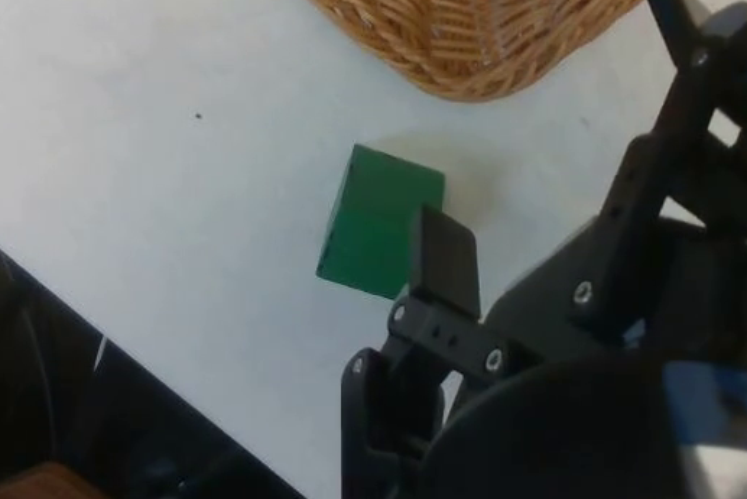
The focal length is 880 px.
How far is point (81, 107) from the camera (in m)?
0.439
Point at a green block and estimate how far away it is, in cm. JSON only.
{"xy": [383, 191], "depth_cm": 41.8}
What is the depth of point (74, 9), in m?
0.405
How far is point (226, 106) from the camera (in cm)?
43.1
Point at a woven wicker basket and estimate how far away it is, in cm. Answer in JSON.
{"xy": [473, 29], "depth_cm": 35.1}
